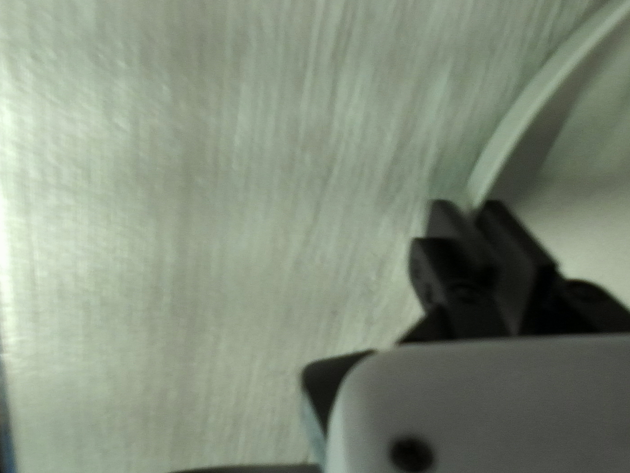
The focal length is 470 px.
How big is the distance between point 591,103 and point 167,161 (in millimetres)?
137

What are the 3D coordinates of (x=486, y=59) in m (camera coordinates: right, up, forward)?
(0.052, 0.054, 0.149)

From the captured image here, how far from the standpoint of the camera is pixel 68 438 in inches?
6.97

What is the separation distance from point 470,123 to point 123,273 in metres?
0.12

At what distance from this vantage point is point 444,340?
11.1cm

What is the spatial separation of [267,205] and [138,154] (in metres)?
0.04

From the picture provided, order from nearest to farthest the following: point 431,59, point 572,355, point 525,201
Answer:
point 572,355 < point 431,59 < point 525,201

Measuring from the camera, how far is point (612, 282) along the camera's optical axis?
0.661 feet

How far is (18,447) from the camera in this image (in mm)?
174

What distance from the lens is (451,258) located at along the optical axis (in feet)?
0.46

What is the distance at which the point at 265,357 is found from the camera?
0.599ft

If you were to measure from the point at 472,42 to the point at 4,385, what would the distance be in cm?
19.3

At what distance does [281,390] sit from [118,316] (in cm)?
7.2

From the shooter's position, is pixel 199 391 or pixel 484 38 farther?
pixel 199 391

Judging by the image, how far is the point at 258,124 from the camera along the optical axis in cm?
14.1

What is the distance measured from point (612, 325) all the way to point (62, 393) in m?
0.17

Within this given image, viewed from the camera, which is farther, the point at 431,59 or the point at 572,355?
the point at 431,59

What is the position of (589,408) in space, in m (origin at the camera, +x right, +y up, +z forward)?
(0.042, -0.026, 0.076)

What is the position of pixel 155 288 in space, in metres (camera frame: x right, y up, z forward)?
(-0.055, -0.018, 0.158)

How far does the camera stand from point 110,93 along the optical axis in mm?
127

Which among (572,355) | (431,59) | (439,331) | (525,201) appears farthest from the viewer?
(525,201)

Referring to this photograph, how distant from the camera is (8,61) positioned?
0.387ft

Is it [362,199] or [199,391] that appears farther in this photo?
[199,391]
